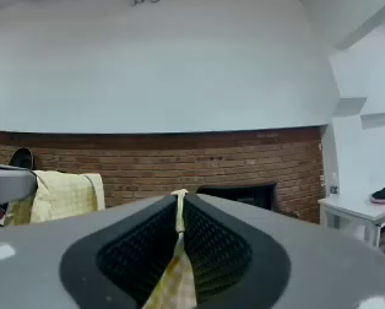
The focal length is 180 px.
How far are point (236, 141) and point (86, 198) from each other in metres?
1.542

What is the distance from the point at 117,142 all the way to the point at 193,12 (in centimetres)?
144.7

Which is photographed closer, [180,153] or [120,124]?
[120,124]

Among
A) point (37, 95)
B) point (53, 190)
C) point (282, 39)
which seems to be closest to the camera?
point (53, 190)

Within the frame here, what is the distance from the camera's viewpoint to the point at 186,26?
1.447m

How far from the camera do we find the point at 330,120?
152.5 centimetres

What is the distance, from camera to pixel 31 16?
4.291 ft

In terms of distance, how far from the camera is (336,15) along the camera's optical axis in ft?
3.760

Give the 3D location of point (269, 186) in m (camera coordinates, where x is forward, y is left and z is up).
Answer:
(0.701, -0.290, -0.131)

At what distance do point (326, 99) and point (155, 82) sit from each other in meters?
1.613

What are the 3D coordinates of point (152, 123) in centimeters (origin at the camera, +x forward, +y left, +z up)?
(145.6, 32.1, 24.4)

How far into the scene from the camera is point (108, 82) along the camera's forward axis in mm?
1416

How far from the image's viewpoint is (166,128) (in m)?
1.464

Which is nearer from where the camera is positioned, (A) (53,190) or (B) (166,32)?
(A) (53,190)

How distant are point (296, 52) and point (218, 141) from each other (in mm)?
1202

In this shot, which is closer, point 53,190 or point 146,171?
point 53,190

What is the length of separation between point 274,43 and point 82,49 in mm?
1880

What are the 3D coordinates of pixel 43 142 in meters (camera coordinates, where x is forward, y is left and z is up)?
(1.518, 1.439, 0.038)

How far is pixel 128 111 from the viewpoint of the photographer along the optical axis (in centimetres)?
143.9

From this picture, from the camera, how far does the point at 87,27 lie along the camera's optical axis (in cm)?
137.4

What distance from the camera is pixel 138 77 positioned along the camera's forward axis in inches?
56.42

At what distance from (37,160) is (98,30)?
1424mm

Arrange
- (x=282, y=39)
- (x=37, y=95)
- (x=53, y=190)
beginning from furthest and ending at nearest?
(x=282, y=39)
(x=37, y=95)
(x=53, y=190)
